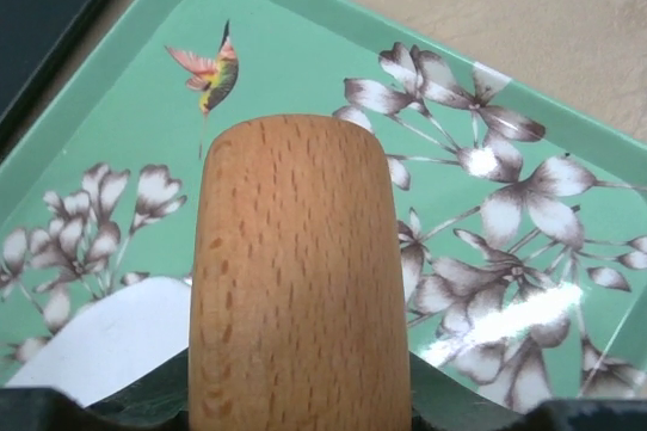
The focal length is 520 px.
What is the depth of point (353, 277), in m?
0.083
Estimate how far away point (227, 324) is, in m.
0.079
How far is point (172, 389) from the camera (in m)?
0.084
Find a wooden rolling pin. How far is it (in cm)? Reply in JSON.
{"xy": [299, 297], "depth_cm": 7.9}
